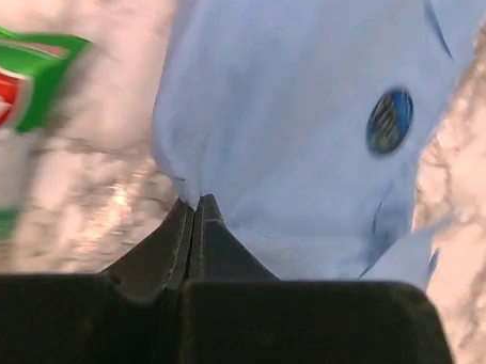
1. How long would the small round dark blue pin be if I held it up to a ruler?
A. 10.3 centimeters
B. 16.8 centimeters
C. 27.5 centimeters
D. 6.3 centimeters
D
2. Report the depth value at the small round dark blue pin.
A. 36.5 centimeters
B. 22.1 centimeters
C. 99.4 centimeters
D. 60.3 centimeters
A
